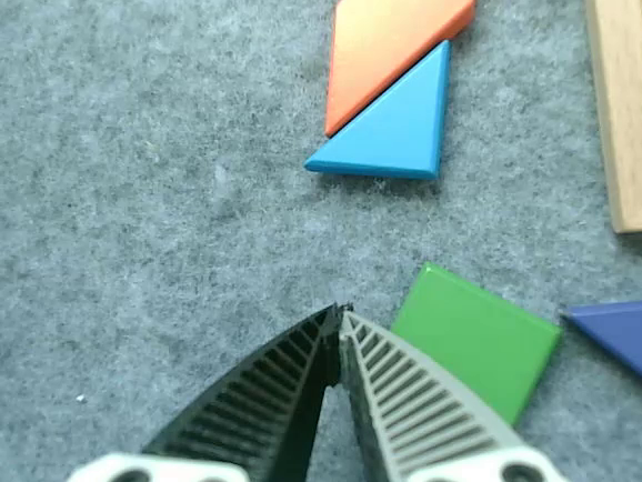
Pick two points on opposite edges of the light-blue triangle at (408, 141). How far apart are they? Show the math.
Real size: about 2.5 cm
Edge pixels: (373, 101), (437, 174)
Size in the image = sqrt((437 - 373)^2 + (174 - 101)^2) = 97 px
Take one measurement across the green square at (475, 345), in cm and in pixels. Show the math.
Real size: about 3.5 cm
Edge pixels: (401, 308), (538, 377)
Size in the image = sqrt((538 - 401)^2 + (377 - 308)^2) = 153 px
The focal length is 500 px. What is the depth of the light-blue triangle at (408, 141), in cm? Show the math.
Distance = focal length * real size / size in the image = 500 * 2.5 / 97 = 12.9 cm
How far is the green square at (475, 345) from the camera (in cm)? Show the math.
Distance = focal length * real size / size in the image = 500 * 3.5 / 153 = 11.4 cm
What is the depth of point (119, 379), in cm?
14.4
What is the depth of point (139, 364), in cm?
14.3
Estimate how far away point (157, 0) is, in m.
0.148
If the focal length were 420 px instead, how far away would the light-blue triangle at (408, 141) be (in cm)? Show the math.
Distance = focal length * real size / size in the image = 420 * 2.5 / 97 = 10.8 cm
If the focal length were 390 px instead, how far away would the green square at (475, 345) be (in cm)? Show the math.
Distance = focal length * real size / size in the image = 390 * 3.5 / 153 = 8.9 cm
